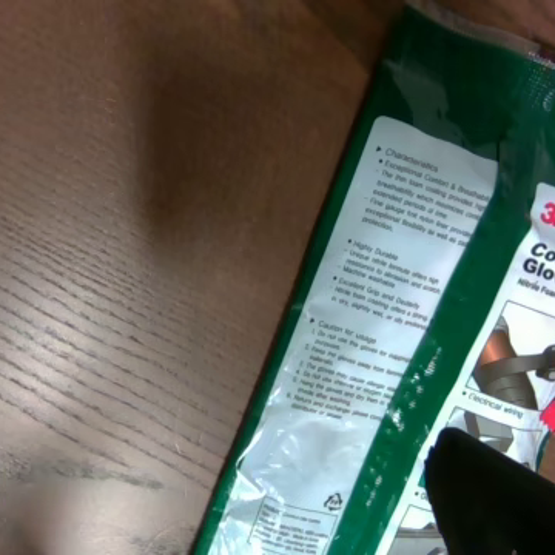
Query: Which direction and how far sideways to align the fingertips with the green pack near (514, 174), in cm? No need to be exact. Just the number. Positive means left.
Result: -12
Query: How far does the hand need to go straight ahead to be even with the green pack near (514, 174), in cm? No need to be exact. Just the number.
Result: 12
